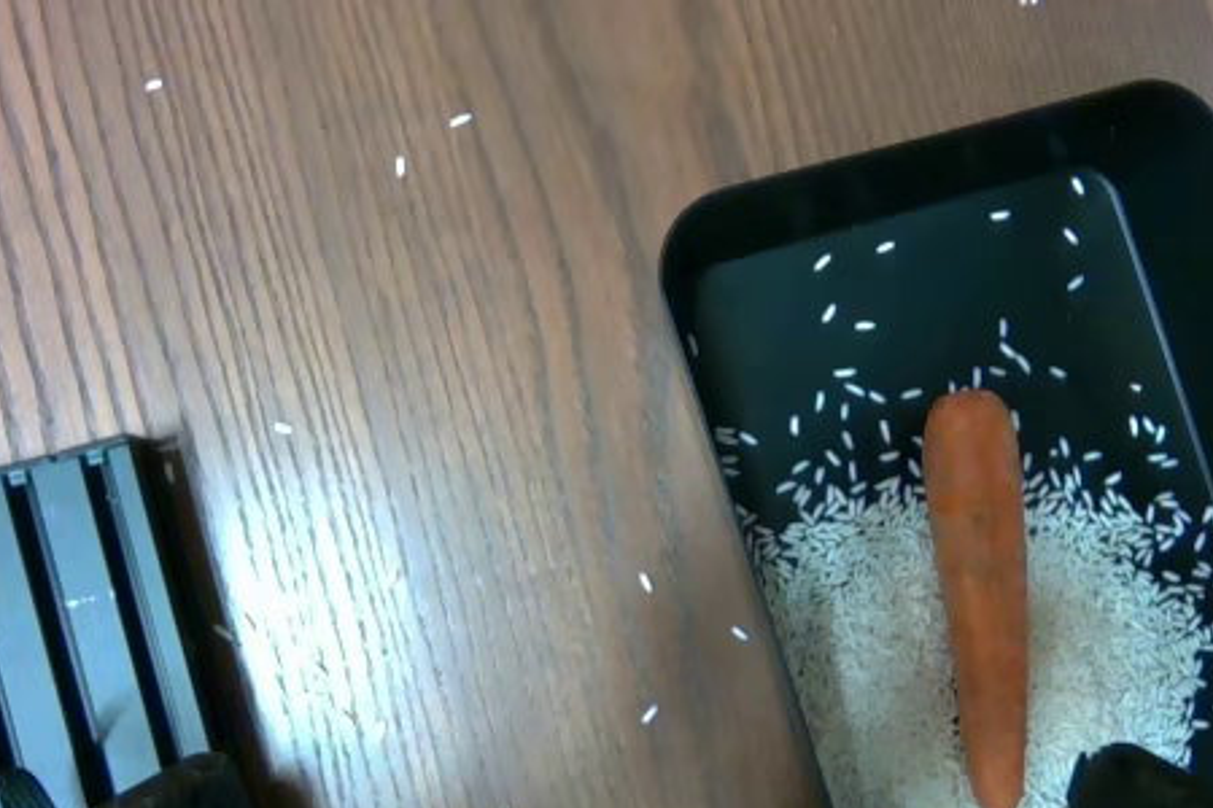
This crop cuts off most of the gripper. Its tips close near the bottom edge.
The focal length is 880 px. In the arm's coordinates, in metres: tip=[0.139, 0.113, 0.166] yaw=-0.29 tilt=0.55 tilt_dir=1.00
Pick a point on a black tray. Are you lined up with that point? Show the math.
Black tray: at (877, 321)
Spot straight below the gripper: (564, 633)
Gap right in the picture ≈ 0.100 m
Gap up in the picture ≈ 0.101 m
Picture right, in the arm's axes = (cos(yaw), sin(yaw)) = (cos(-0.29), sin(-0.29)) = (0.958, -0.286)
Picture up, in the arm's axes = (-sin(yaw), cos(yaw)) = (0.286, 0.958)
Move = gap right · picture right + gap up · picture up = 0.100 · (0.958, -0.286) + 0.101 · (0.286, 0.958) = (0.125, 0.068) m
Goal = tip + move = (0.139, 0.113) + (0.125, 0.068) = (0.264, 0.181) m
Length of the move = √(0.125² + 0.068²) = 0.142 m
Lined up (within 0.02 m)? 0.142 ≥ 0.02, so no
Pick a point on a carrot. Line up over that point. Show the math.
Carrot: at (977, 593)
Spot straight below the gripper: (564, 633)
Gap right in the picture ≈ 0.123 m
Gap up in the picture ≈ 0.013 m
Picture right, in the arm's axes = (cos(yaw), sin(yaw)) = (cos(-0.29), sin(-0.29)) = (0.958, -0.286)
Picture up, in the arm's axes = (-sin(yaw), cos(yaw)) = (0.286, 0.958)
Move = gap right · picture right + gap up · picture up = 0.123 · (0.958, -0.286) + 0.013 · (0.286, 0.958) = (0.122, -0.023) m
Goal = tip + move = (0.139, 0.113) + (0.122, -0.023) = (0.261, 0.090) m
Length of the move = √(0.122² + (-0.023)²) = 0.124 m
Lined up to begin with (within 0.02 m)? 0.124 ≥ 0.02, so no
